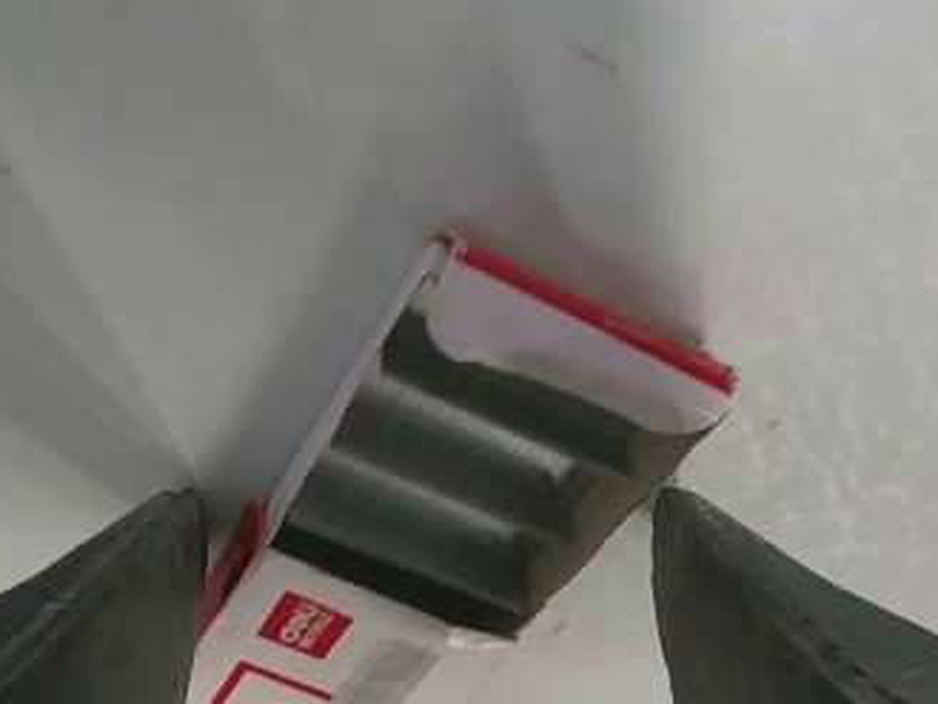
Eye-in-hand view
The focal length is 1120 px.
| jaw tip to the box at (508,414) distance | 1.1 in. |
